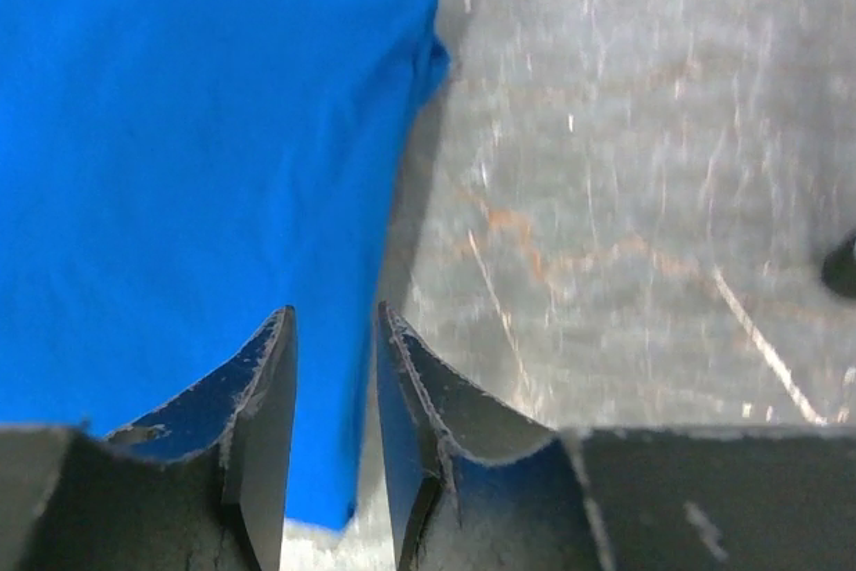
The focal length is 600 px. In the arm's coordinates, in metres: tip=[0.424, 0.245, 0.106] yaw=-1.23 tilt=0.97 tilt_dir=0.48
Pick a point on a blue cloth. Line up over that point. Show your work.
Blue cloth: pixel (114, 136)
Spot straight below the gripper: (383, 310)
Offset right in the image ≈ -0.110 m
Offset up in the image ≈ 0.072 m
Image right, in the arm's axes = (cos(yaw), sin(yaw)) = (cos(-1.23), sin(-1.23)) = (0.334, -0.942)
Image up, in the arm's axes = (-sin(yaw), cos(yaw)) = (0.942, 0.334)
Move = offset right × image right + offset up × image up = -0.110 × (0.334, -0.942) + 0.072 × (0.942, 0.334) = (0.031, 0.128) m
Goal = tip + move = (0.424, 0.245) + (0.031, 0.128) = (0.455, 0.373) m
Length of the move = √(0.031² + 0.128²) = 0.132 m
Lined up already (within 0.02 m)? 0.132 ≥ 0.02, so no
